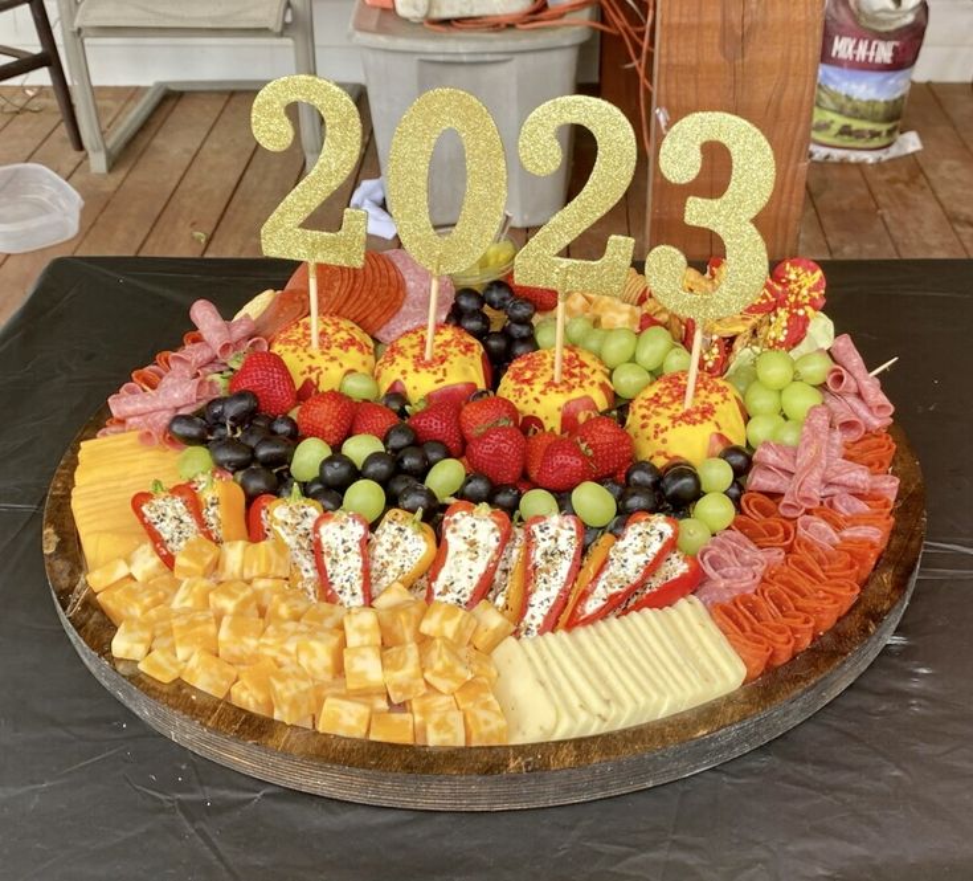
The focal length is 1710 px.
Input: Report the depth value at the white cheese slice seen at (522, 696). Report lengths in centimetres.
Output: 90.9 cm.
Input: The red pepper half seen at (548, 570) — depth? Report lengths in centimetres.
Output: 96.8 cm.
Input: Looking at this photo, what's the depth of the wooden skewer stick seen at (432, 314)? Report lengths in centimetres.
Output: 108.1 cm.
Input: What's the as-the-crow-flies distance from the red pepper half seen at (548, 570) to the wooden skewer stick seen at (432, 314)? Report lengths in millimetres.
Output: 203 mm.
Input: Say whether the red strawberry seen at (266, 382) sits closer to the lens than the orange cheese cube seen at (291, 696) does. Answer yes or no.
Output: No.
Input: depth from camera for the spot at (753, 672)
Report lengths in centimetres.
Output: 93.2 cm.
